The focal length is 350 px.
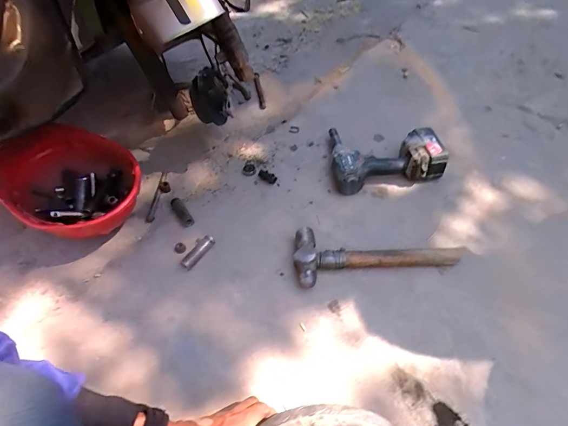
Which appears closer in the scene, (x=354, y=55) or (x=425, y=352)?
(x=425, y=352)

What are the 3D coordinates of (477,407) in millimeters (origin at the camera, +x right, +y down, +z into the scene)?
(284, 286, 517)

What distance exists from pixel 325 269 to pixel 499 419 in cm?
33.4

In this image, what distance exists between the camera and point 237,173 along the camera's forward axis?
0.832 meters

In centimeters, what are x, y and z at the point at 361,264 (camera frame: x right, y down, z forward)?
(14.3, 9.5, 64.9)

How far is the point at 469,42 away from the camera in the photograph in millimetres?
1149

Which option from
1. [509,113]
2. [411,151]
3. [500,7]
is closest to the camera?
[411,151]

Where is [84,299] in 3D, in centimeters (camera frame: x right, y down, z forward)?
(-36.4, 15.8, 64.5)

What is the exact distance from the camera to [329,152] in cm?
85.4

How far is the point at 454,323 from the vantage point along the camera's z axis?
60.1cm

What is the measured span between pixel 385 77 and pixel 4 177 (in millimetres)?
967

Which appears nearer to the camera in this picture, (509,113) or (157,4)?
(157,4)

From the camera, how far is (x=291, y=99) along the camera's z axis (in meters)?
0.991

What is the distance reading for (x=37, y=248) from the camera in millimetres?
710

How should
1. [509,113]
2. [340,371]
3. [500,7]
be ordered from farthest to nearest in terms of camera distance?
[500,7] → [509,113] → [340,371]

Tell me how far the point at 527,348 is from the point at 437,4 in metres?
1.283

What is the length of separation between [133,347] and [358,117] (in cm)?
74.4

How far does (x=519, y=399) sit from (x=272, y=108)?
2.687ft

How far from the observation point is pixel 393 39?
1188mm

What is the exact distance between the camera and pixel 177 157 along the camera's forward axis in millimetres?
885

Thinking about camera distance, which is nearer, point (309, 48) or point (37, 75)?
point (37, 75)

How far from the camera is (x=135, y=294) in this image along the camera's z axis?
644 millimetres

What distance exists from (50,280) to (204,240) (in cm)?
29.1
